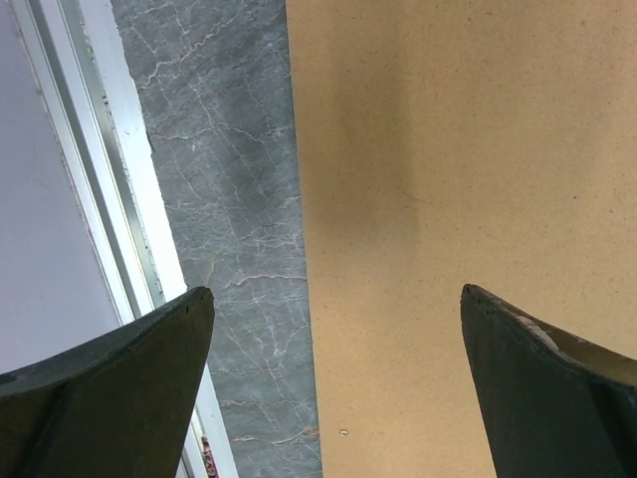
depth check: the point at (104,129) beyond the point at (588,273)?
yes
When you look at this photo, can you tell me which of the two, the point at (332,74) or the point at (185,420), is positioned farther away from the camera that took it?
the point at (332,74)
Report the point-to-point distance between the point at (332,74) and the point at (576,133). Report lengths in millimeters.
95 millimeters
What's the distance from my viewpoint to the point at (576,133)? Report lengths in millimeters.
156 millimeters
